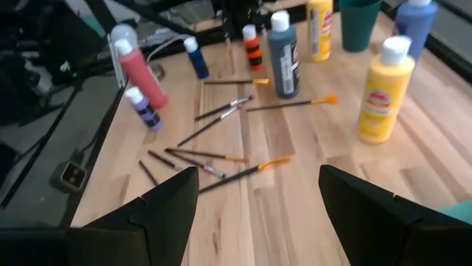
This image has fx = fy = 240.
(1) The gripper should point straight at the white cap @ (395, 46). How far must it move in each in-plane direction? [cm] Number only. Use signs: + is right and down.
Solution: [+16.7, -5.3]
(2) how far forward along the gripper's pointing direction is the white cap @ (395, 46) relative to the finger tips
[cm] Number only.
Solution: 19.5
(3) L/R offset to the small purple bottle @ (140, 102) from the tips? [cm] Number only. Positive means right.
Solution: -21.0
(4) Estimate how much forward motion is left before the fingertips draw level with the small purple bottle @ (140, 102). [cm] Number only.
Solution: 36.6
